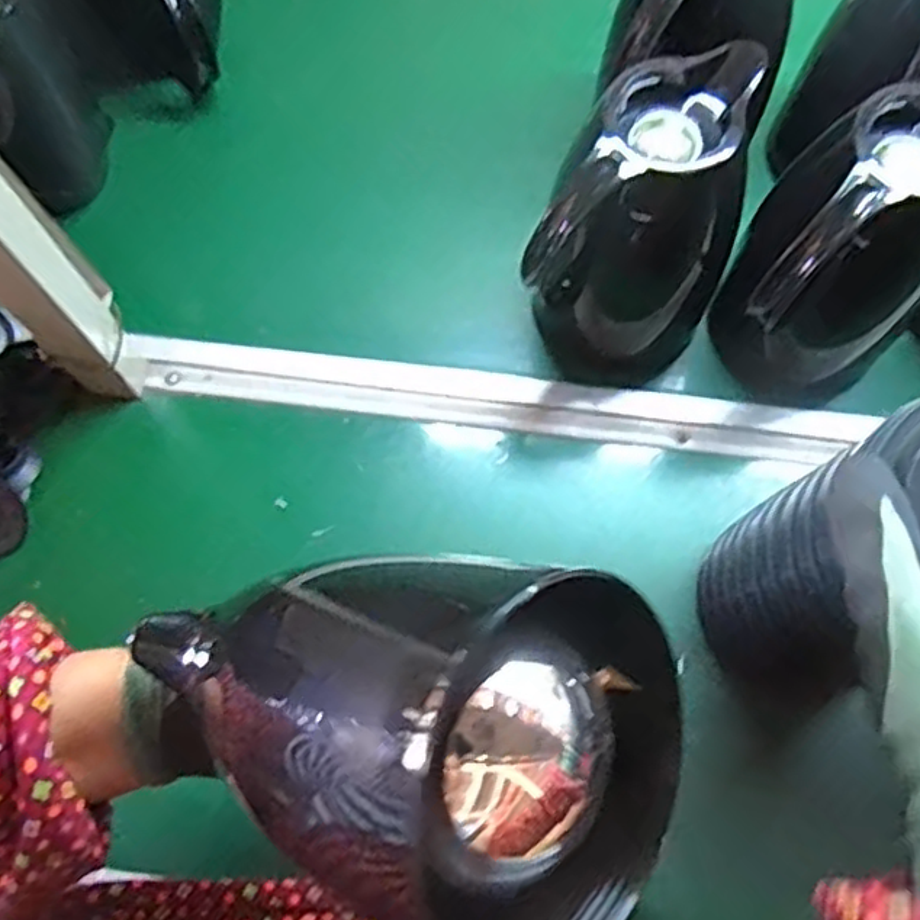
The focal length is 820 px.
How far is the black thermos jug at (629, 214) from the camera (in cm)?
53.7
